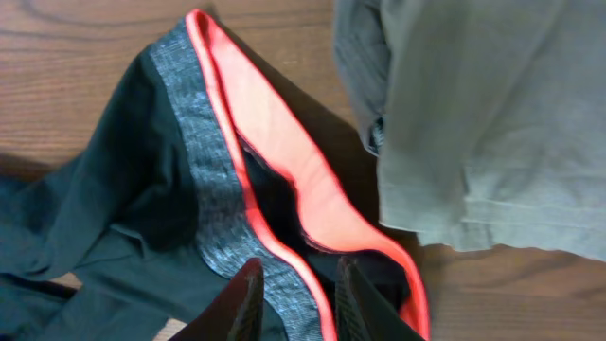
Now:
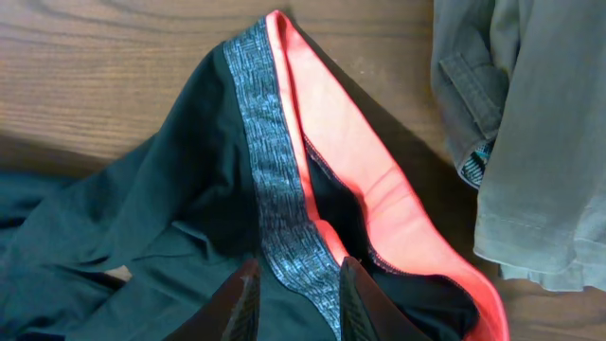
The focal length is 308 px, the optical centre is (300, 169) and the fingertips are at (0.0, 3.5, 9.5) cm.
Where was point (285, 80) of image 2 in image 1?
[212, 77]
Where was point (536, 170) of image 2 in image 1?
[422, 138]
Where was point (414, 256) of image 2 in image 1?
[341, 234]
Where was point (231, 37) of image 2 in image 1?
[156, 39]
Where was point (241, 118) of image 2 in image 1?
[175, 118]
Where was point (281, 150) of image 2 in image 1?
[215, 145]
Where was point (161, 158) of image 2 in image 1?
[93, 164]
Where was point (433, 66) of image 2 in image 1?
[332, 49]
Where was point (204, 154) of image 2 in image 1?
[141, 156]
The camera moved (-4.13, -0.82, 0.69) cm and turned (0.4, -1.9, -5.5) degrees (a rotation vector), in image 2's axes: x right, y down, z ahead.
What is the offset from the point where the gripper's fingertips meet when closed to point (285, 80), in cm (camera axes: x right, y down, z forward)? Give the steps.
Same point in image 1: (212, 77)
Lens distortion: small
Without the rotation = (212, 77) rotated by (-0.4, 1.9, 5.5) degrees = (232, 73)
Parallax in x = 232 - 285 = -53 px
Pixels from centre = 232 - 300 = -68 px
Depth = (focal length × move right - pixels from centre × move ahead) / parallax = (308 × (-4.13) - (-68) × 0.69) / (-53) = (-1272.04 - (-46.92)) / (-53) = -1225.12 / (-53) = 23.1 cm
Right of the camera = (x - centre x) × depth / focal length = (285 - 300) × 23.1 / 308 = -1.1 cm
Down from the camera = (y - centre y) × depth / focal length = (80 - 169) × 23.1 / 308 = -6.7 cm
Offset = (right, down, depth) - fingertips = (-1.1, -6.7, 23.1) - (0.0, 3.5, 9.5) = (-1.1, -10.2, 13.6) cm
If I closed now, would that point be between the fingertips? no
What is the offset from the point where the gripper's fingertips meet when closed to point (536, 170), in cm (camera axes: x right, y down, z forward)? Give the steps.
Same point in image 1: (422, 138)
Lens distortion: small
Without the rotation = (422, 138) rotated by (-0.4, 1.9, 5.5) degrees = (436, 152)
Parallax in x = 436 - 536 = -100 px
Pixels from centre = 436 - 300 = 136 px
Depth = (focal length × move right - pixels from centre × move ahead) / parallax = (308 × (-4.13) - 136 × 0.69) / (-100) = (-1272.04 - 93.84) / (-100) = -1365.88 / (-100) = 13.7 cm
Right of the camera ≈ 10.7 cm
Down from the camera ≈ 0.0 cm
Offset = (right, down, depth) - fingertips = (10.7, 0.0, 13.7) - (0.0, 3.5, 9.5) = (10.7, -3.5, 4.2) cm
If I closed now, would that point be between the fingertips? no
